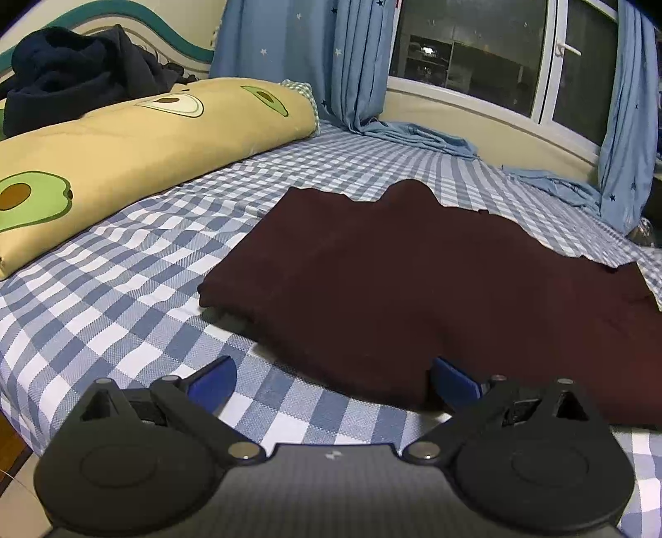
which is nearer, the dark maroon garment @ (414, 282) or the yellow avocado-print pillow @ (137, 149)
The dark maroon garment

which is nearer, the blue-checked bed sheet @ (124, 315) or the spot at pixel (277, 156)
The blue-checked bed sheet @ (124, 315)

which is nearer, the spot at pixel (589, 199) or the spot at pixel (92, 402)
The spot at pixel (92, 402)

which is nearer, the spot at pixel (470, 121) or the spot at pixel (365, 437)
The spot at pixel (365, 437)

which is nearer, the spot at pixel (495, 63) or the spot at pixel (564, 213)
The spot at pixel (564, 213)

